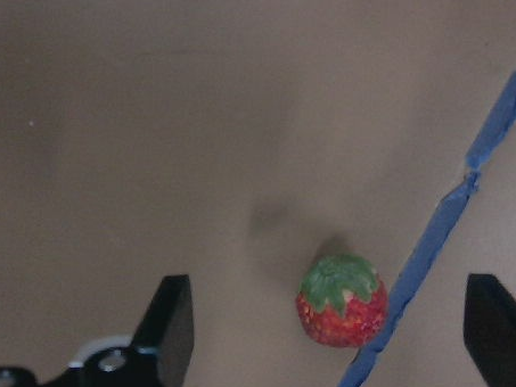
How far must the arm move sideways so the gripper is aligned with the strawberry seen at (x=342, y=301)?
0.006 m right
Along the line the hand is pointing, how far ahead of the fingertips does the strawberry seen at (x=342, y=301) lie?
Options: 0.015 m | 0.031 m
0.015 m
